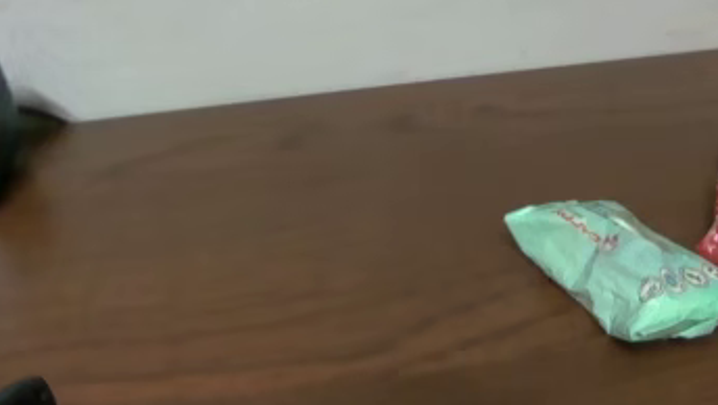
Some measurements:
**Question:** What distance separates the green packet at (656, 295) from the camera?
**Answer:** The depth is 0.311 m.

